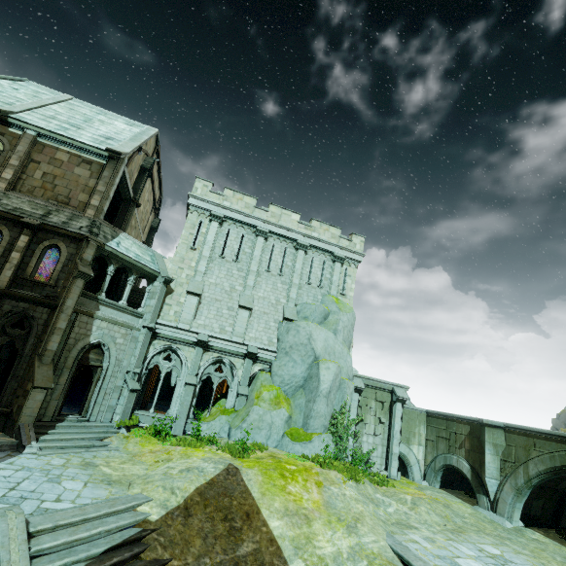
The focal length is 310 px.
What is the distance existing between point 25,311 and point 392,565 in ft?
56.5

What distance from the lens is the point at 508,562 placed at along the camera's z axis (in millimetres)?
11400

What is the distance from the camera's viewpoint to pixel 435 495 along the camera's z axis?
61.5 feet

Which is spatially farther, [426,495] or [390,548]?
[426,495]

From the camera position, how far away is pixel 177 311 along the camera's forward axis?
19286mm

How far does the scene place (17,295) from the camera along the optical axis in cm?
1348

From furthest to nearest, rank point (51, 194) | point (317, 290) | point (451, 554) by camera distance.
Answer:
point (317, 290) > point (51, 194) > point (451, 554)

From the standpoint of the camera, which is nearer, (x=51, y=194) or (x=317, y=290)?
(x=51, y=194)

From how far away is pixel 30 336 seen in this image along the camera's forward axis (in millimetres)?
13422

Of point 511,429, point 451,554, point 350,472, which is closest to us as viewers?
point 451,554

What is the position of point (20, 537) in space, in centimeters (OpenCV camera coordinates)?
(-560, 544, 639)

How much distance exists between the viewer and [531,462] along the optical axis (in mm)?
16050

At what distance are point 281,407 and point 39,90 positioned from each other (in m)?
26.5

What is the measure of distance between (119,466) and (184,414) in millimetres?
5322

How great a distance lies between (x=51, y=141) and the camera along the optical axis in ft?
56.0

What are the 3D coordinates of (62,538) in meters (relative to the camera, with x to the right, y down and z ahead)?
(-5.16, 5.99, 7.04)

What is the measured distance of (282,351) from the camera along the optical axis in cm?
2012

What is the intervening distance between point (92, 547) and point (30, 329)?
33.4 ft

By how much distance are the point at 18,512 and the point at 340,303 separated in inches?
763

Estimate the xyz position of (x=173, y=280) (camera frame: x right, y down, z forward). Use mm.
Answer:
(-6803, -126, 19111)

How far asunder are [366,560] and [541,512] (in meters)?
14.1

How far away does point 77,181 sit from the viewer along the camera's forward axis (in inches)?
670

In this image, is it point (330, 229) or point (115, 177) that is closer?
point (115, 177)
